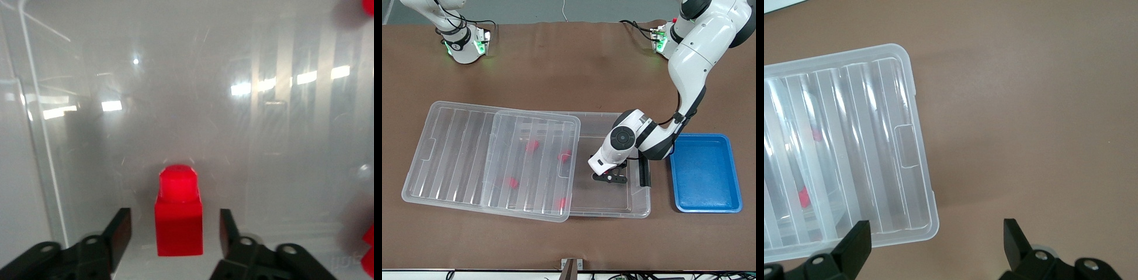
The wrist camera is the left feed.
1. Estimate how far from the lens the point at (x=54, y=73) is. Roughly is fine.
163 millimetres
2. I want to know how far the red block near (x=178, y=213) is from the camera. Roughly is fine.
145 millimetres
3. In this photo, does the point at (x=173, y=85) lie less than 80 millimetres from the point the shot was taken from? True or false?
false
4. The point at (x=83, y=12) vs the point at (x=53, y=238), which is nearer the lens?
the point at (x=83, y=12)
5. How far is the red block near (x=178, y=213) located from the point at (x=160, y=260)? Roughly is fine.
73 millimetres
